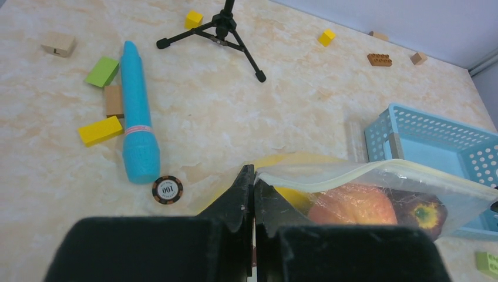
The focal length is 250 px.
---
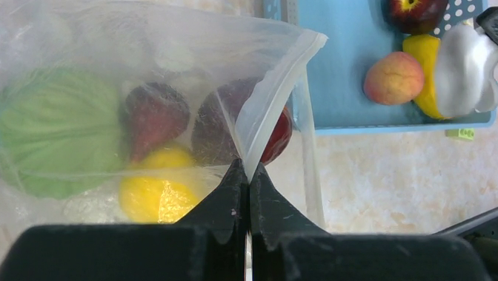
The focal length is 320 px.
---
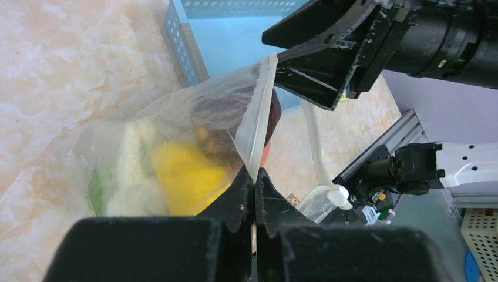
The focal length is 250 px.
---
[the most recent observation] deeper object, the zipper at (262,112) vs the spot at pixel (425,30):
the spot at pixel (425,30)
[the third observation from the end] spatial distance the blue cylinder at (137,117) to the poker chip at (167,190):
10.6 cm
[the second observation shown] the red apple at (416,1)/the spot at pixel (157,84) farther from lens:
the red apple at (416,1)
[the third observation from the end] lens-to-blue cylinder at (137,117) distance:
33.9 cm
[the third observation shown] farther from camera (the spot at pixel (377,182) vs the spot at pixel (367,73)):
the spot at pixel (377,182)
